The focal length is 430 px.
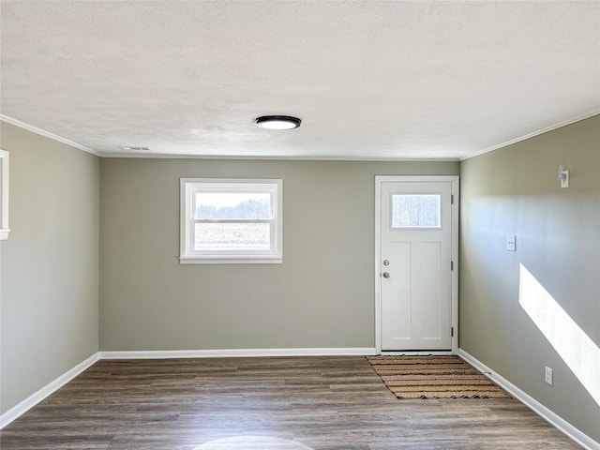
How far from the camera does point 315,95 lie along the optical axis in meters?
2.48

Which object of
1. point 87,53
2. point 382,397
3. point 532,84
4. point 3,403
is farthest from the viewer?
point 382,397

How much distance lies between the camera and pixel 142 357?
4.86 meters

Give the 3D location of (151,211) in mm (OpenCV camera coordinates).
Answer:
(-1665, -152, 4863)

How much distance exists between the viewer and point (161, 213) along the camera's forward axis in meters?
4.87

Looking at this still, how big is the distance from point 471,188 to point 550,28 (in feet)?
10.8

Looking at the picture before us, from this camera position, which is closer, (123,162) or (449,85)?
(449,85)

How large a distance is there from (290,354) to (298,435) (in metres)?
1.90

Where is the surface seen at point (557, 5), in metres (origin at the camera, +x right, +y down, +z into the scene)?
(0.86, -0.74, 1.45)

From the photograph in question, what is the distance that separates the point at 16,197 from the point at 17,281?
64 centimetres

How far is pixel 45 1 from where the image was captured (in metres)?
1.44

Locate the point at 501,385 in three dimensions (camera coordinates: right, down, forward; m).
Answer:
(1.86, 1.49, 4.02)

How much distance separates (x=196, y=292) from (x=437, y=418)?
2.81m

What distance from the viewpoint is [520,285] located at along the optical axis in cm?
374

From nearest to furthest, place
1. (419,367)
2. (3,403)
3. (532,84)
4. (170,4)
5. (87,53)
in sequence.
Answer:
(170,4) → (87,53) → (532,84) → (3,403) → (419,367)

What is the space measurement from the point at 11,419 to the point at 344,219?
355 centimetres

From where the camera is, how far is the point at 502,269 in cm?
405

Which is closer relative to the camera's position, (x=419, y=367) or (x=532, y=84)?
(x=532, y=84)

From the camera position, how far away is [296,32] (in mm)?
1661

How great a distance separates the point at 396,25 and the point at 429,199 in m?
3.70

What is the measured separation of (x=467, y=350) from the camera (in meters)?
4.83

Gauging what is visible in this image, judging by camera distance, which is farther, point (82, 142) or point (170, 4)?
point (82, 142)

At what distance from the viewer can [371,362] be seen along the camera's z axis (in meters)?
4.75
